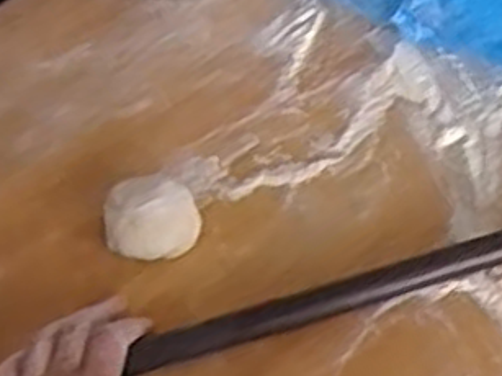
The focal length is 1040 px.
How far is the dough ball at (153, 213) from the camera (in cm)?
69.9
